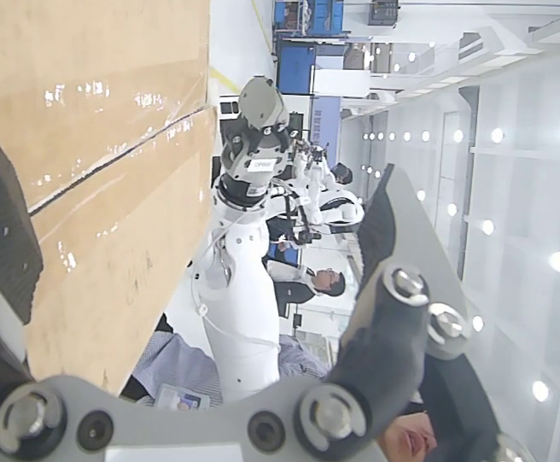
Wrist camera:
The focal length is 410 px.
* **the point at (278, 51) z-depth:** 7.18 m.
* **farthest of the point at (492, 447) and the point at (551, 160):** The point at (551, 160).
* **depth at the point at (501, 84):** 5.86 m.
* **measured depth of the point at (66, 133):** 0.13 m.
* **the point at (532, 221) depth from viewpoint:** 5.52 m.
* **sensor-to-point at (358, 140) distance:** 7.58 m.
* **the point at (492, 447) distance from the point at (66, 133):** 0.13 m.
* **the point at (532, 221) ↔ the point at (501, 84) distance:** 1.86 m.
